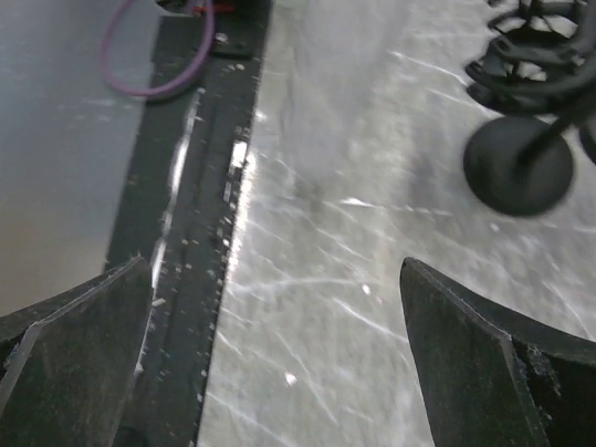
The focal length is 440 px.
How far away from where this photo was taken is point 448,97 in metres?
0.473

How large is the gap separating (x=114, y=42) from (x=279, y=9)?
0.643 feet

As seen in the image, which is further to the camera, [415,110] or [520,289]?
[415,110]

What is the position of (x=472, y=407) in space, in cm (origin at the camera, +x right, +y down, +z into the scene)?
(3.6, 3.8, 9.1)

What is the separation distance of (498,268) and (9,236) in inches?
18.94

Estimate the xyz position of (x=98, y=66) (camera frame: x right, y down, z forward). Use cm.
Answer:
(-22.6, -17.8, 48.4)

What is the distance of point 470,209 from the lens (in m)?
0.435

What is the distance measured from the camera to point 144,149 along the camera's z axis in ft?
1.484

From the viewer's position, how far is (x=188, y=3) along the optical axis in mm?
506

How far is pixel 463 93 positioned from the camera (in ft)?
1.557

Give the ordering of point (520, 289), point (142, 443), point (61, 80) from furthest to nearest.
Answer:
point (61, 80) > point (520, 289) > point (142, 443)

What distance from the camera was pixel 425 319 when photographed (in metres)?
0.123

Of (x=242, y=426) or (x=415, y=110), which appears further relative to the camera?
(x=415, y=110)

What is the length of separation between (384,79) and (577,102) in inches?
8.96

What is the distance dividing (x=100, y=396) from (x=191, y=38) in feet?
1.524

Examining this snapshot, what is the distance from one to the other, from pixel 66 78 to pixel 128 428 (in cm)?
37.6

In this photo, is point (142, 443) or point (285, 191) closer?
point (142, 443)

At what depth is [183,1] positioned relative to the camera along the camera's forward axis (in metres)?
0.507

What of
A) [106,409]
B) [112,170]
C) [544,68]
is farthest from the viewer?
[112,170]

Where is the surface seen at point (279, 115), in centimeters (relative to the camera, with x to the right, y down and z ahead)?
(-2.0, -11.6, 46.7)

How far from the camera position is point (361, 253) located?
422mm

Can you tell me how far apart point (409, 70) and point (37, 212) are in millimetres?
424

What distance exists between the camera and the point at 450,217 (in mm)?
433
